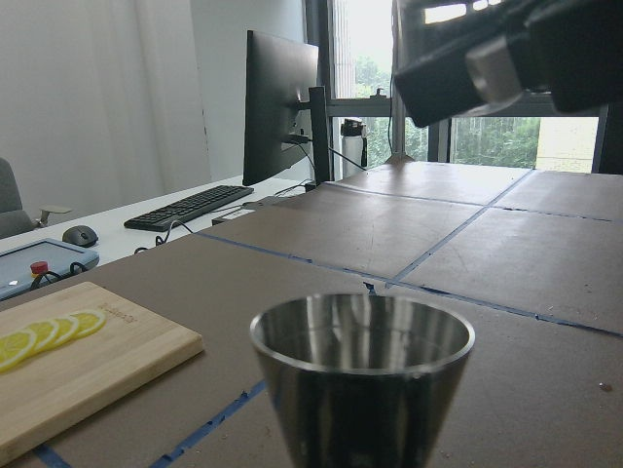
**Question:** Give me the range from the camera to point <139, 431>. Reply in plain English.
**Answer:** It's about 35.2 cm away.

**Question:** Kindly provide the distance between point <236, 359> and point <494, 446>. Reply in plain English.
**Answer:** It's about 23.7 cm.

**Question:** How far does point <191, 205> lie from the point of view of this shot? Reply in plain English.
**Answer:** Point <191, 205> sits about 134.3 cm away.

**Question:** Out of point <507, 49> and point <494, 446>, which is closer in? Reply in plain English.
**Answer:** Point <507, 49> is closer.

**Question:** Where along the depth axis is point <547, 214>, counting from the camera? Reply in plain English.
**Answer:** The camera is 82.5 cm from point <547, 214>.

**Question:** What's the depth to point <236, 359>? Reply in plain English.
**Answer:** 43.9 cm.

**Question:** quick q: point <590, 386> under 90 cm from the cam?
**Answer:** yes

